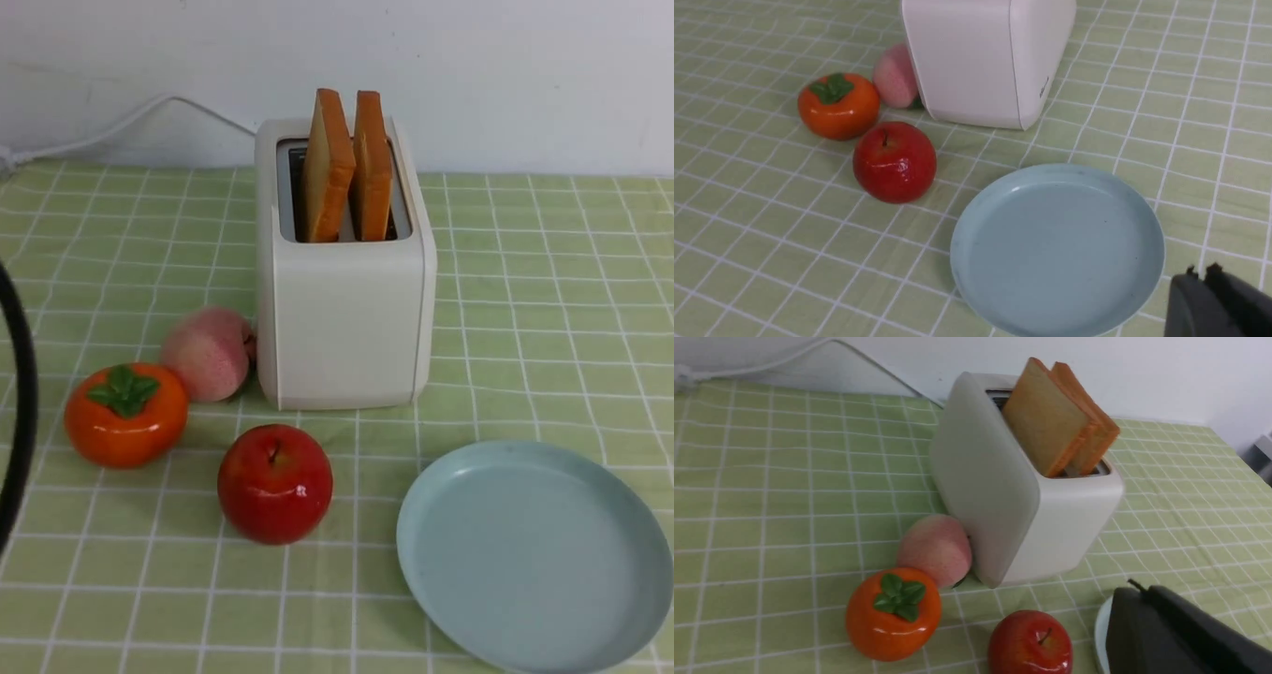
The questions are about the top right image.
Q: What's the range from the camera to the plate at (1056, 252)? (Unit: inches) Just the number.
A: 17.9
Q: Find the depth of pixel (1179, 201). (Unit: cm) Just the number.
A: 46.8
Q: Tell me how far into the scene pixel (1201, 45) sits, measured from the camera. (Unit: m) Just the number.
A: 0.620
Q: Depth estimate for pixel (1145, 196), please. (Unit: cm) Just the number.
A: 47.9
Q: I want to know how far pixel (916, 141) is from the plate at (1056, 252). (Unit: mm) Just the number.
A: 173
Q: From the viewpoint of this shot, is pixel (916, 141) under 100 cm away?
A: yes
